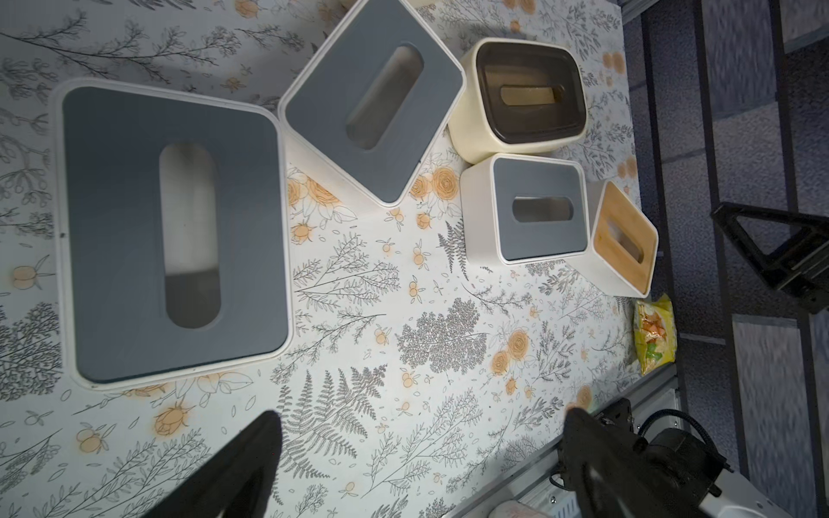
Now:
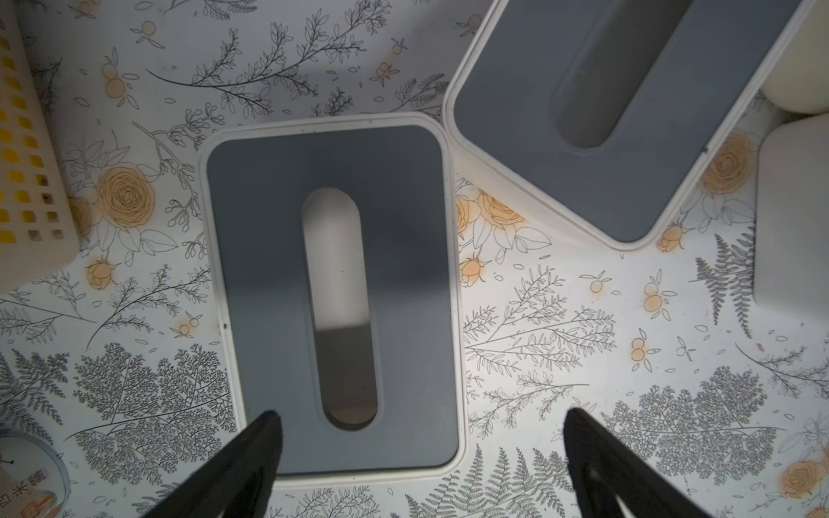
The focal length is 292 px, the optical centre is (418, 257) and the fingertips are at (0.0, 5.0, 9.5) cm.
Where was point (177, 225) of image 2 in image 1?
out of view
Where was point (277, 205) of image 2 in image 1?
[136, 144]
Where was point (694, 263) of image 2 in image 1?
[437, 237]
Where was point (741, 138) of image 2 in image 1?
[451, 172]
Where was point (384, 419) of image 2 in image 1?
[225, 319]
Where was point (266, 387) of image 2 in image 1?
[105, 293]
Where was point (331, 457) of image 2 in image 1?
[172, 354]
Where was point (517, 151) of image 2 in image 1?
[325, 143]
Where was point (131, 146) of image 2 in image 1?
out of view
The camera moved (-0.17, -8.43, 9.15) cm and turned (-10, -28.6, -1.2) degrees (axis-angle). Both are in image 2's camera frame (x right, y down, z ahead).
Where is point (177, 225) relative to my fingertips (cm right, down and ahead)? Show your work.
Same point in image 1: out of view, so can't triangulate
Estimated depth ≈ 20.2 cm
Right of the camera ≈ -16.8 cm
Down from the camera ≈ -2.1 cm
Offset = (right, down, depth) − fingertips = (-16.8, -2.1, 20.2) − (0.0, 5.0, 9.5) = (-16.8, -7.1, 10.7) cm
Between the fingers? no
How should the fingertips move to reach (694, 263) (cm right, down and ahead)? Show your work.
Same point in image 1: (437, 237)
Lens distortion: small
With the camera's turn undone = (437, 237) rotated by (10, 28.6, 1.2) degrees = (608, 177)
Parallax in x = 608 − 694 = -86 px
Pixels from centre = 608 − 418 = 190 px
Depth = (focal length × move right − pixels from centre × move ahead) / parallax = (292 × (-0.17) − 190 × 9.15) / (-86) = (-49.64 − 1738.5) / (-86) = -1788.14 / (-86) = 20.8 cm
Right of the camera = (x − centre x) × depth / focal length = (694 − 418) × 20.8 / 292 = 19.7 cm
Down from the camera = (y − centre y) × depth / focal length = (263 − 257) × 20.8 / 292 = 0.4 cm
Offset = (right, down, depth) − fingertips = (19.7, 0.4, 20.8) − (0.0, 5.0, 9.5) = (19.7, -4.6, 11.3) cm
Between the fingers? no
